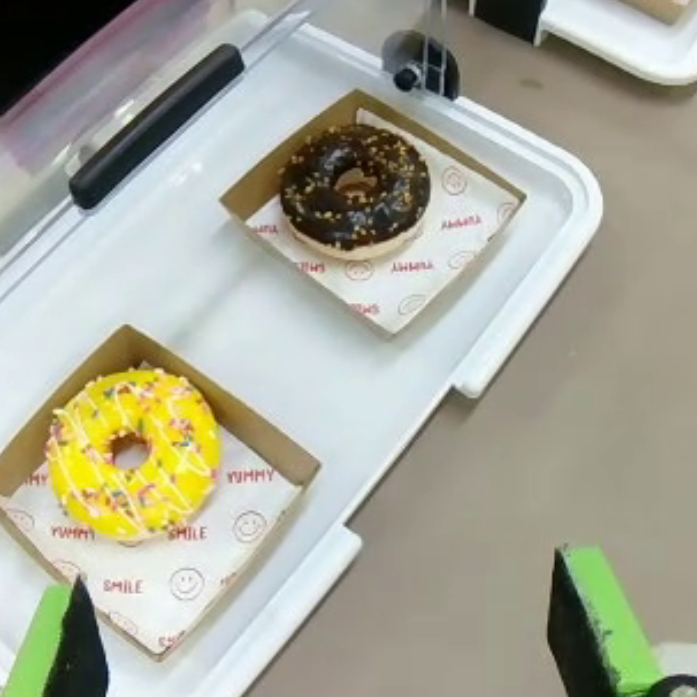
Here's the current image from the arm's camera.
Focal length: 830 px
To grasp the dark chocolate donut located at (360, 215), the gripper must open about 9.0 centimetres.
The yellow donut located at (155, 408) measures 9.1 centimetres across.
